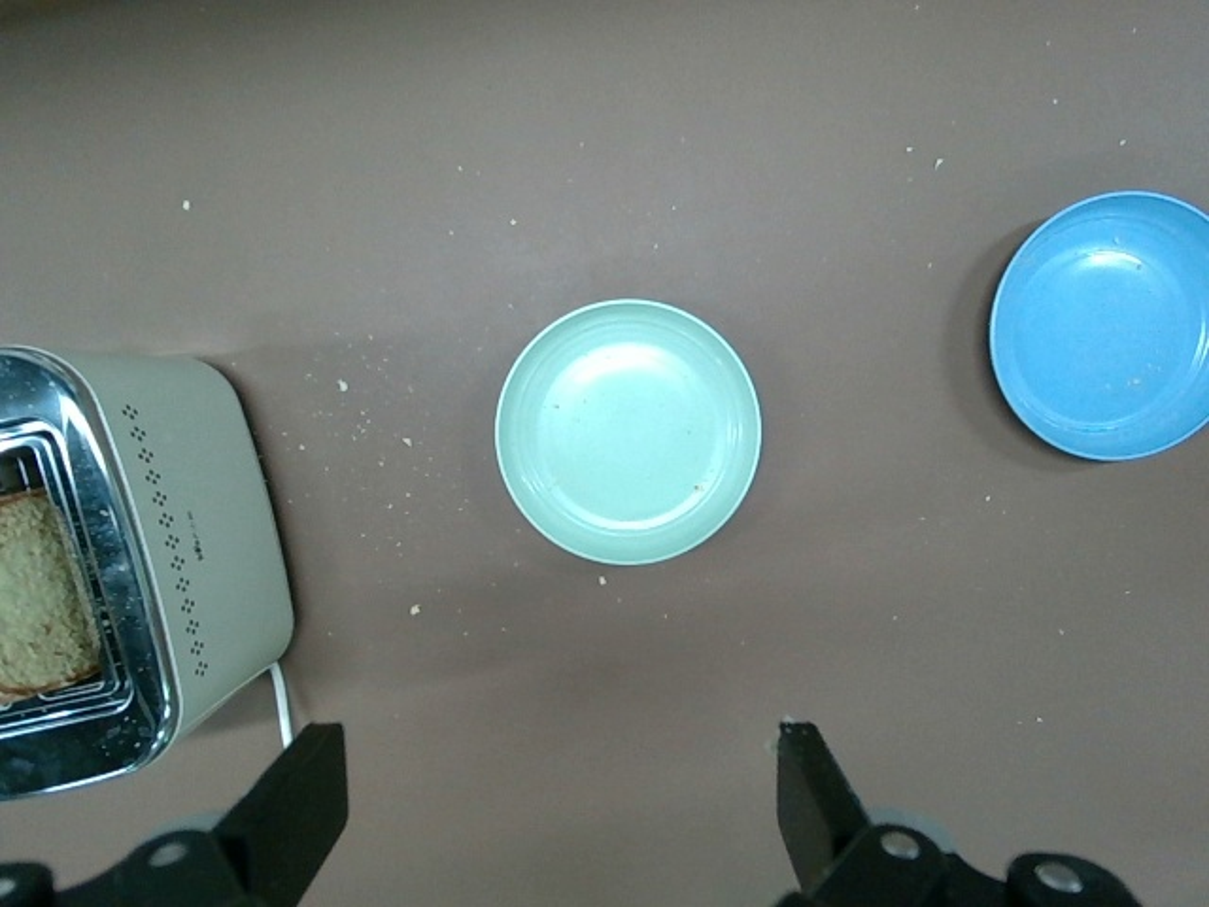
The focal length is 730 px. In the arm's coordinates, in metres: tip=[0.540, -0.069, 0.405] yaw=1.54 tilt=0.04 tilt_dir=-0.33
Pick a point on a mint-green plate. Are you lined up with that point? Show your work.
Mint-green plate: at (628, 416)
Where the gripper would land: (604, 473)
Error right in the picture: about 0.020 m
Error up in the picture: about 0.044 m
Picture right, in the arm's axes = (cos(yaw), sin(yaw)) = (cos(1.54), sin(1.54)) = (0.031, 1.000)
Picture up, in the arm's axes = (-sin(yaw), cos(yaw)) = (-1.000, 0.031)
Move = error right * picture right + error up * picture up = 0.020 * (0.031, 1.000) + 0.044 * (-1.000, 0.031) = (-0.043, 0.021) m
Target = tip + move = (0.540, -0.069) + (-0.043, 0.021) = (0.497, -0.048) m
Distance to move = sqrt((-0.043)^2 + 0.021^2) = 0.048 m
Lined up (within 0.02 m)? 0.048 >= 0.02, so no
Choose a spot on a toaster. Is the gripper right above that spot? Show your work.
Toaster: at (136, 448)
Where the gripper would land: (604, 473)
Error right in the picture: about -0.264 m
Error up in the picture: about 0.043 m
Picture right, in the arm's axes = (cos(yaw), sin(yaw)) = (cos(1.54), sin(1.54)) = (0.031, 1.000)
Picture up, in the arm's axes = (-sin(yaw), cos(yaw)) = (-1.000, 0.031)
Move = error right * picture right + error up * picture up = -0.264 * (0.031, 1.000) + 0.043 * (-1.000, 0.031) = (-0.051, -0.263) m
Target = tip + move = (0.540, -0.069) + (-0.051, -0.263) = (0.489, -0.332) m
Distance to move = sqrt((-0.051)^2 + (-0.263)^2) = 0.268 m
Lined up (within 0.02 m)? 0.268 >= 0.02, so no
